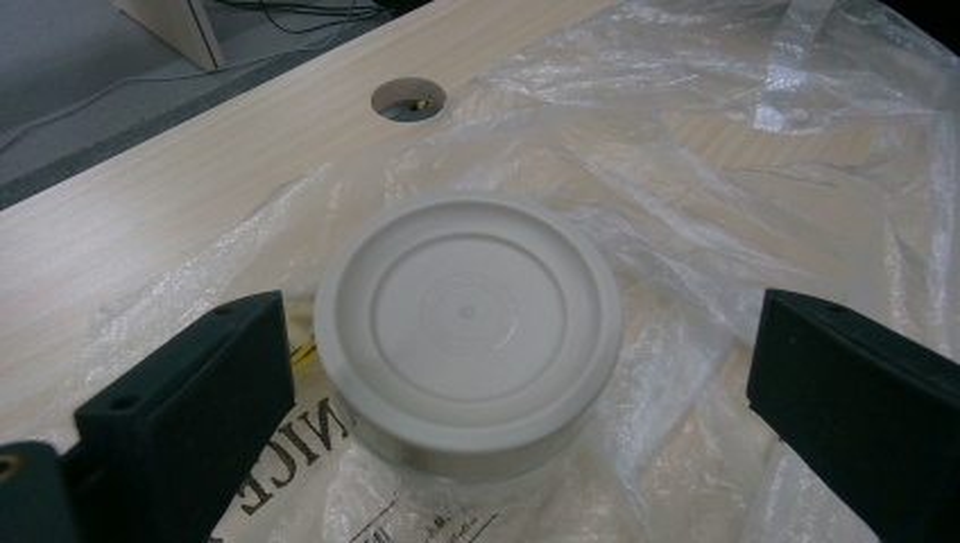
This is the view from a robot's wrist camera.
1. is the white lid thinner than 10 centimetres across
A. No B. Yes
B.
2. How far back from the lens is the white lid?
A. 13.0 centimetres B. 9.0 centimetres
A.
